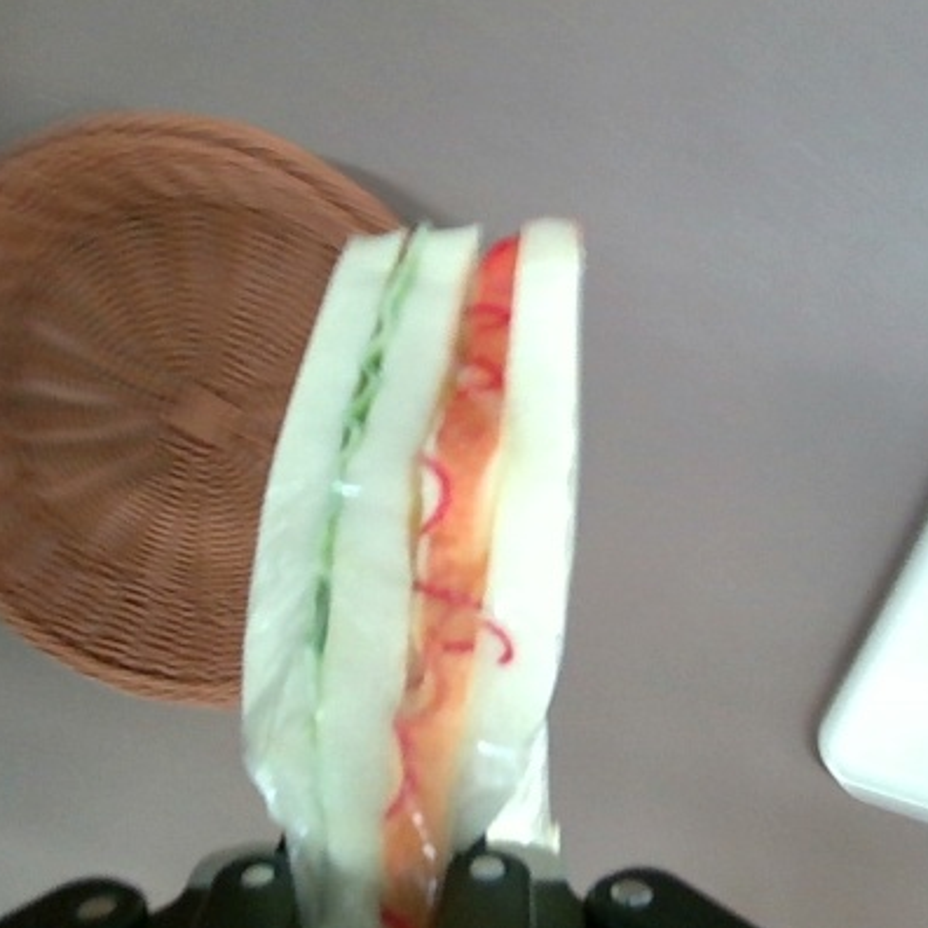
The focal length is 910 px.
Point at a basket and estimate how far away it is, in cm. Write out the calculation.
Location: (101, 315)
Endpoints: (20, 632), (194, 117)
Apparent size = √((194 - 20)² + (632 - 117)²) = 544 px
Real size ≈ 27.0 cm
Distance from the camera = focal length · real size / apparent size = 910 · 27.0 / 544 = 45.2 cm
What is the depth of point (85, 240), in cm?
44.7
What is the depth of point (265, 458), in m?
0.484
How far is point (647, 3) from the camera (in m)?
0.428
